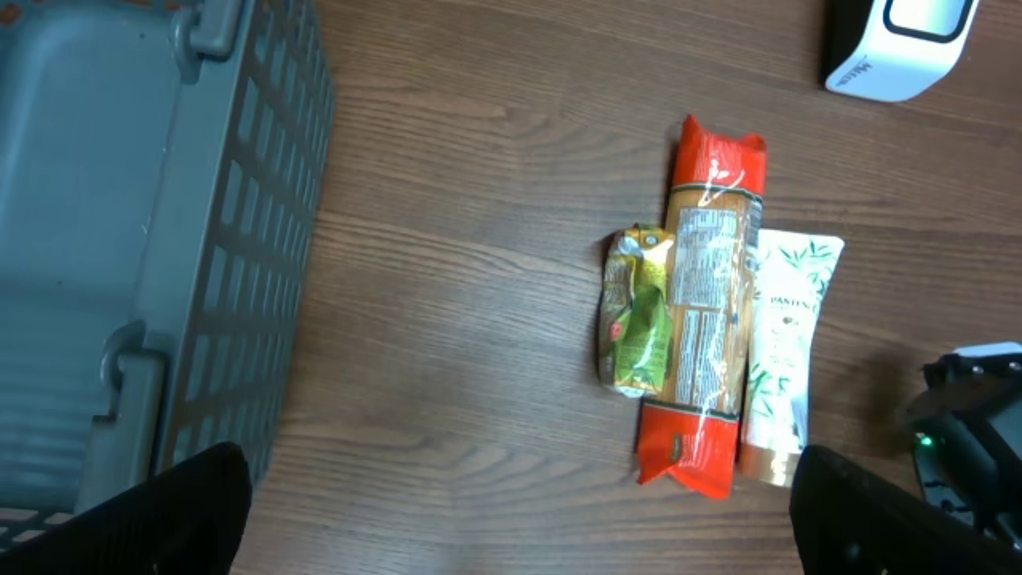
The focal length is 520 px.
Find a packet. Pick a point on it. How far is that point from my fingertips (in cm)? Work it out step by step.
Where the fingertips would meet: at (508, 472), depth ≈ 9.5 cm
Packet: at (633, 304), depth ≈ 39.7 cm
Forward = object depth − fingertip depth = 39.7 − 9.5 = 30.2 cm
Right of the fingertips ≈ 9.2 cm
Down from the fingertips ≈ -2.2 cm
Distance = √(forward² + right² + down²) = √(30.2² + 9.2² + (-2.2)²) = 31.6 cm
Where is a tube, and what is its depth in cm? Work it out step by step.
Position in the image: (800, 256)
Edges: (757, 478), (802, 233)
Size in pixels = √((802 − 757)² + (478 − 233)²) = 249 px
True size ≈ 21.0 cm
Distance = focal length × true size / size in pixels = 520 × 21.0 / 249 = 43.9 cm
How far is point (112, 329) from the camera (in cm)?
38.4
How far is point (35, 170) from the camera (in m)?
0.385
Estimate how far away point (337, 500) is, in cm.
41.0
